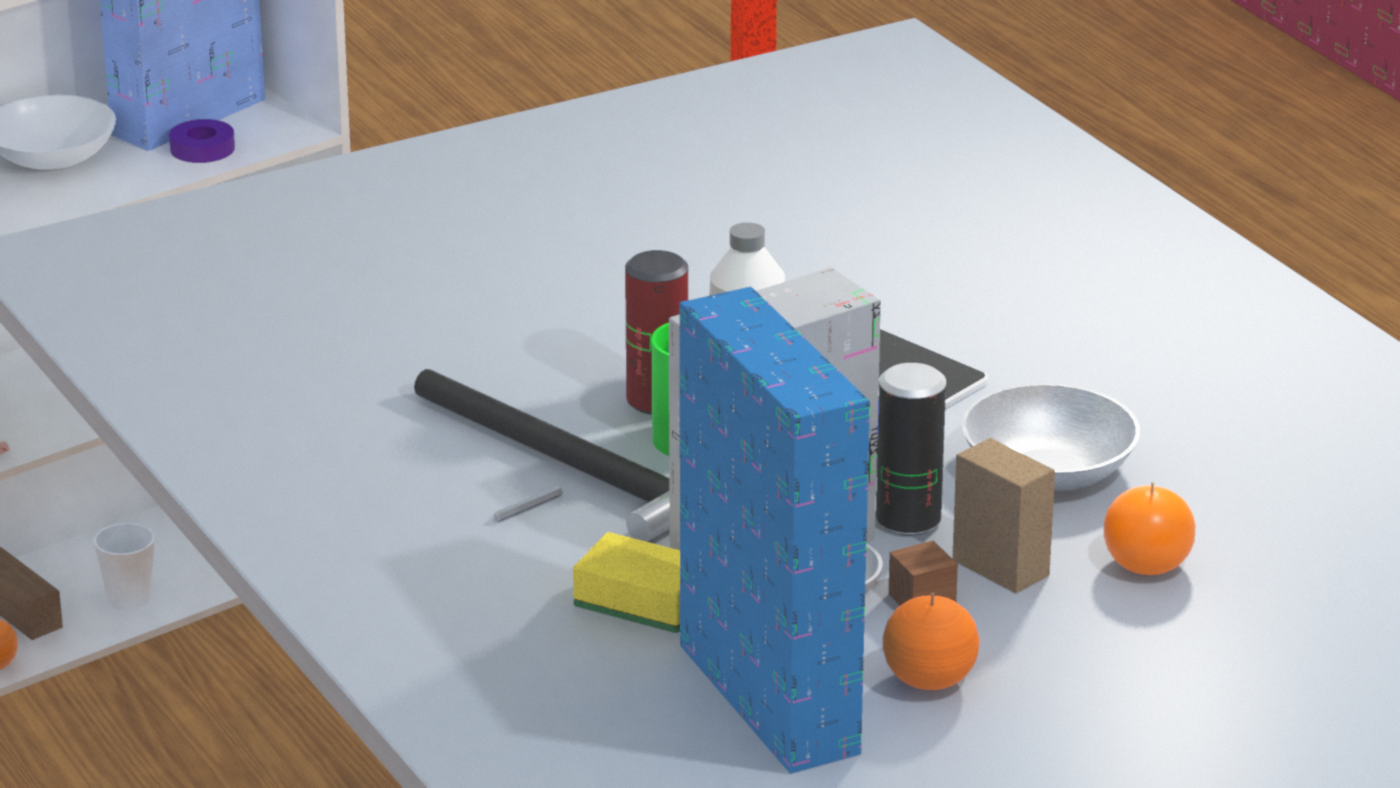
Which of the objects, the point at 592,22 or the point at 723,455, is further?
the point at 592,22

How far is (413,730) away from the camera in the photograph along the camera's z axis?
2949mm

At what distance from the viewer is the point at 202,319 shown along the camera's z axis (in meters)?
3.51

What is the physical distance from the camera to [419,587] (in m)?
3.12

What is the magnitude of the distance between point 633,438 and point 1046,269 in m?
0.48

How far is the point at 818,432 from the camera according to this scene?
2766 millimetres

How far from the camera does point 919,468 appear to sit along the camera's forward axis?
3.15 metres

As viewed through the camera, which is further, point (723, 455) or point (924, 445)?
point (924, 445)

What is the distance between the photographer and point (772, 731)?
2912mm

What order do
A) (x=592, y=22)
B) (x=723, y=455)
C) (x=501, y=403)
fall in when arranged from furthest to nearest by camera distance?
1. (x=592, y=22)
2. (x=501, y=403)
3. (x=723, y=455)

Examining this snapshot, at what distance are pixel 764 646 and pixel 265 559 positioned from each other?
1.566 feet

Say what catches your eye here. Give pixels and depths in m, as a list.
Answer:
- hammer [558, 449]: 3.274 m
- bowl [1057, 429]: 3.314 m

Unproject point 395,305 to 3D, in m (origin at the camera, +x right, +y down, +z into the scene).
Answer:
(-0.271, -0.079, 3.529)

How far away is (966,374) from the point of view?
3.40m

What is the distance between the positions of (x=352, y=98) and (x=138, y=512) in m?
1.16

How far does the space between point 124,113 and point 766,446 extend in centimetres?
164.1

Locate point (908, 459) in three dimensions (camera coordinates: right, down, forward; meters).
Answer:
(0.165, 0.052, 3.150)

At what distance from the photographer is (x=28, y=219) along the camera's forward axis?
4.13 meters
